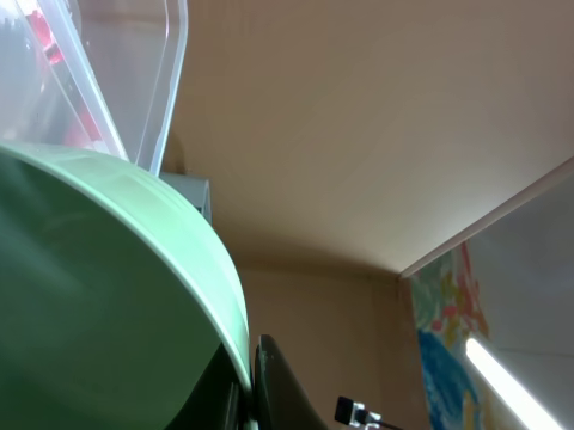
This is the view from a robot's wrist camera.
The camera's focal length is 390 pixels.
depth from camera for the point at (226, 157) about 75.4 cm
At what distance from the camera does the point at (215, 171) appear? about 79.4 cm
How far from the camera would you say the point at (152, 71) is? about 29.6 cm
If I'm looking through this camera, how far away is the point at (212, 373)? about 7.1 cm
